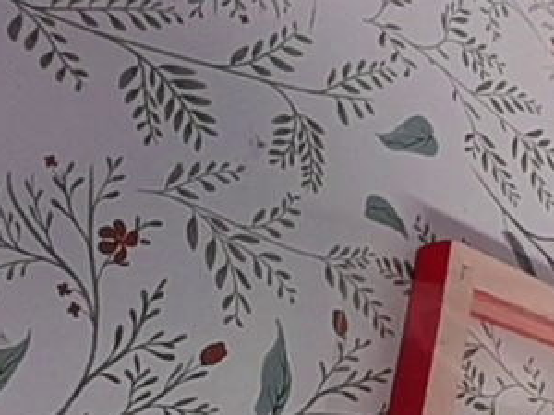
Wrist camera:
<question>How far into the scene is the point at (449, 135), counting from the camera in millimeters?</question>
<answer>272</answer>
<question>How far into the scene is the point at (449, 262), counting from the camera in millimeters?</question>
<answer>229</answer>
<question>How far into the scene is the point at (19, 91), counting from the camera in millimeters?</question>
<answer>190</answer>
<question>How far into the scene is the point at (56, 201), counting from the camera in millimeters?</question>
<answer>188</answer>
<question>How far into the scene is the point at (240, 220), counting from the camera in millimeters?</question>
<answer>216</answer>
